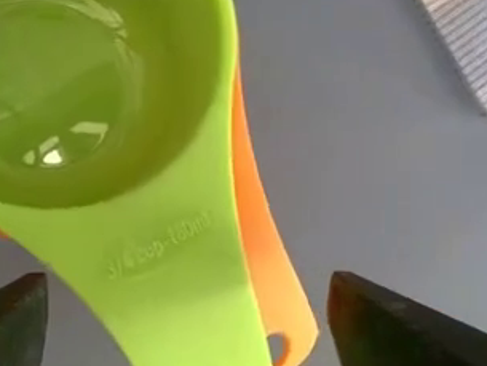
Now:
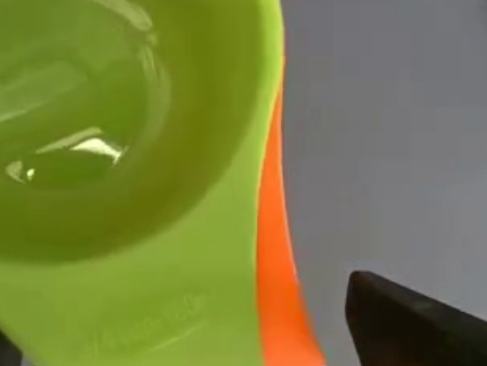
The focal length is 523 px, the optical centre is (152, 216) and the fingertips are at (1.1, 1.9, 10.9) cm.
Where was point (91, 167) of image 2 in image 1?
[81, 145]
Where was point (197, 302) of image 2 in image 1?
[193, 225]
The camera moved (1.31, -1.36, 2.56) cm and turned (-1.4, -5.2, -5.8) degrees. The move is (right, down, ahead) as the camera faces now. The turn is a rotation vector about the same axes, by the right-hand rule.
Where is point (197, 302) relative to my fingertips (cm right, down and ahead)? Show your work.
Same point in image 1: (193, 225)
Lens distortion: small
Corrected for the turn = (193, 225) rotated by (1.4, 5.2, 5.8) degrees = (241, 219)
Shift in y = 219 − 302 = -83 px
Pixels from centre = 219 − 216 = 3 px
Depth = (focal length × move down − pixels from centre × move ahead) ÷ shift = (523 × (-1.36) − 3 × 2.56) ÷ (-83) = (-711.28 − 7.68) ÷ (-83) = -718.96 ÷ (-83) = 8.7 cm
Right of the camera = (x − centre x) × depth ÷ focal length = (197 − 152) × 8.7 ÷ 523 = 0.7 cm
Down from the camera = (y − centre y) × depth ÷ focal length = (302 − 216) × 8.7 ÷ 523 = 1.4 cm
From the fingertips = (right, down, depth) − fingertips = (0.7, 1.4, 8.7) − (1.1, 1.9, 10.9) = (-0.4, -0.5, -2.2) cm
Would closing now pinch that exact spot? maybe
